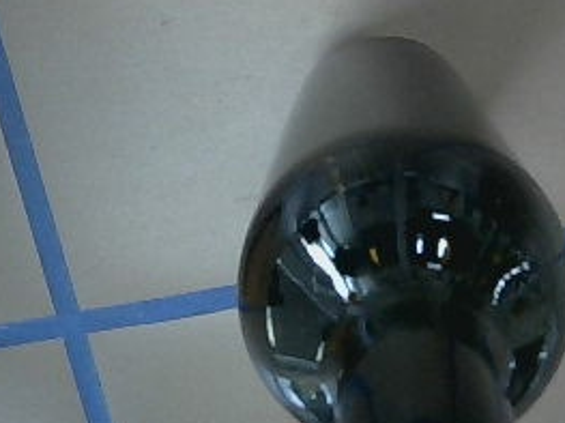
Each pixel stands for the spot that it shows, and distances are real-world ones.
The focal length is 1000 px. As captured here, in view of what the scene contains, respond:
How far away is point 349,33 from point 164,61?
70 millimetres

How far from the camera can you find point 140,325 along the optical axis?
0.41 meters

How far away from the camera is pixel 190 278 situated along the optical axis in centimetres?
40.4

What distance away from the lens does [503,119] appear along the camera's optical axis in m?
0.37

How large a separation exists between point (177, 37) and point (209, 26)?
1.3 cm

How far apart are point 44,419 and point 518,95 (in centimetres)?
23.7

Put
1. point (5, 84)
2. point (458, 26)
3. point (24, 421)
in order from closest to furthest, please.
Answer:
point (458, 26) → point (5, 84) → point (24, 421)

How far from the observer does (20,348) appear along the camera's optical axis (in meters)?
0.42

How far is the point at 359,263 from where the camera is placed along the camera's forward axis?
199mm

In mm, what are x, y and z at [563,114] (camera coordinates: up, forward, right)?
(36, 365, 105)

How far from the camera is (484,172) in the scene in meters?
0.21

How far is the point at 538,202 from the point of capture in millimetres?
215

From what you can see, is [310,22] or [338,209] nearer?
[338,209]

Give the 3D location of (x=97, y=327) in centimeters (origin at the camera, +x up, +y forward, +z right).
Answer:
(-4.6, 41.5, -7.4)

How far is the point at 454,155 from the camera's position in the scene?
8.22 inches

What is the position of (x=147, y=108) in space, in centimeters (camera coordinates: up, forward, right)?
(3.9, 38.1, -5.1)

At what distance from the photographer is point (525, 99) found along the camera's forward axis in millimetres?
364

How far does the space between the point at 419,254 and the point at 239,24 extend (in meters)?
0.19

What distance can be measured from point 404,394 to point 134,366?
0.27m

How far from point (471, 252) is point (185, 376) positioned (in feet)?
0.79

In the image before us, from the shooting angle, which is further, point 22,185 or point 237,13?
point 22,185

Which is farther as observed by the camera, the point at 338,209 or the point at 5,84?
the point at 5,84

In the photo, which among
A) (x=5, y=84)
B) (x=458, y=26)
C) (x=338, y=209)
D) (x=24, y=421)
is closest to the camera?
(x=338, y=209)
